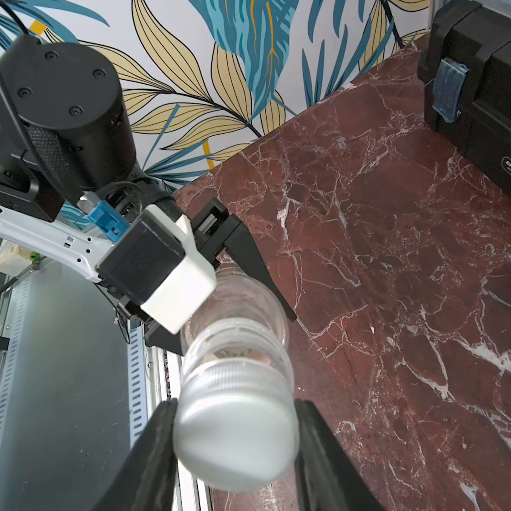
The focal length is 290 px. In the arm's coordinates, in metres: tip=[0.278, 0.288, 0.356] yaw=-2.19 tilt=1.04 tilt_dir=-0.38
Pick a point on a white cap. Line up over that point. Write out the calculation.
White cap: pixel (234, 424)
Going straight down, the gripper lands at: (239, 415)
Gap right in the picture: about 0.005 m
Gap up in the picture: about -0.003 m
Picture right, in the arm's axes = (cos(yaw), sin(yaw)) = (cos(-2.19), sin(-2.19)) = (-0.580, -0.814)
Picture up, in the arm's axes = (-sin(yaw), cos(yaw)) = (0.814, -0.580)
Move = gap right * picture right + gap up * picture up = 0.005 * (-0.580, -0.814) + (-0.003) * (0.814, -0.580) = (-0.005, -0.002) m
Target = tip + move = (0.278, 0.288) + (-0.005, -0.002) = (0.273, 0.286) m
Distance to move = sqrt((-0.005)^2 + (-0.002)^2) = 0.005 m
Lined up to begin with (within 0.02 m)? 0.005 < 0.02, so yes
